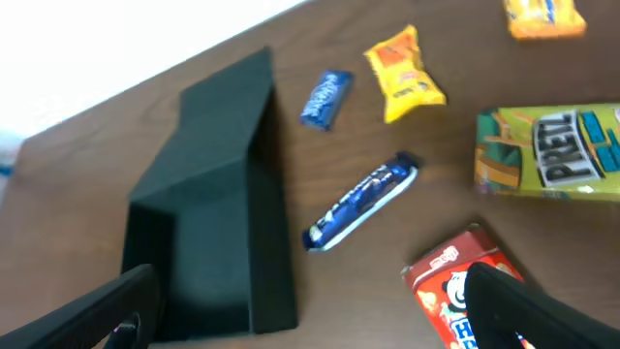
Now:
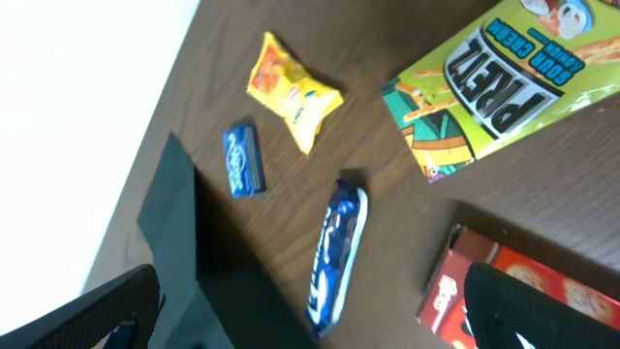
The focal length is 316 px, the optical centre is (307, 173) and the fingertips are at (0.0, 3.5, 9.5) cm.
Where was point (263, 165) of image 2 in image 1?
[339, 112]
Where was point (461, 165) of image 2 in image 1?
[506, 187]
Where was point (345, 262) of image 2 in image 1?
[365, 211]
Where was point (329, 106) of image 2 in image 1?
[432, 100]
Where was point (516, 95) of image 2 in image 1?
[573, 163]
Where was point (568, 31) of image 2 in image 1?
out of view
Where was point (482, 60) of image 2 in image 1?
[565, 130]
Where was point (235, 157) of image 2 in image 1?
[325, 92]
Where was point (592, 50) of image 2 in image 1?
out of view
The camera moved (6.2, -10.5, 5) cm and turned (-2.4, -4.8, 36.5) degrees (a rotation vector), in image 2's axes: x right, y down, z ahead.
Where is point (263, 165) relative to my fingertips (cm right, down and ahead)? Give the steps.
Match in image 1: (339, 112)
Lens distortion: small
Corrected for the turn = (339, 112) rotated by (2.4, 4.8, -36.5) degrees = (317, 83)
Disparity in y = 83 − 165 = -82 px
Pixels from centre = 83 − 173 = -90 px
Depth = (focal length × move down − pixels from centre × move ahead) / disparity = (316 × (-10.5) − (-90) × 5) / (-82) = (-3318 − (-450)) / (-82) = -2868 / (-82) = 35.0 cm
Right of the camera = (x − centre x) × depth / focal length = (263 − 307) × 35.0 / 316 = -4.9 cm
Down from the camera = (y − centre y) × depth / focal length = (165 − 173) × 35.0 / 316 = -0.9 cm
Offset = (right, down, depth) − fingertips = (-4.9, -0.9, 35.0) − (0.0, 3.5, 9.5) = (-4.9, -4.4, 25.5) cm
Between the fingers? no
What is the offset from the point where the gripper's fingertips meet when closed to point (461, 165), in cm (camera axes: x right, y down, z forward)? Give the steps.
Match in image 1: (506, 187)
Lens distortion: small
Corrected for the turn = (506, 187) rotated by (2.4, 4.8, -36.5) degrees = (507, 38)
Disparity in y = 38 − 165 = -127 px
Pixels from centre = 38 − 173 = -135 px
Depth = (focal length × move down − pixels from centre × move ahead) / disparity = (316 × (-10.5) − (-135) × 5) / (-127) = (-3318 − (-675)) / (-127) = -2643 / (-127) = 20.8 cm
Right of the camera ≈ 10.3 cm
Down from the camera ≈ -0.5 cm
Offset = (right, down, depth) − fingertips = (10.3, -0.5, 20.8) − (0.0, 3.5, 9.5) = (10.3, -4.0, 11.3) cm
Between the fingers? no
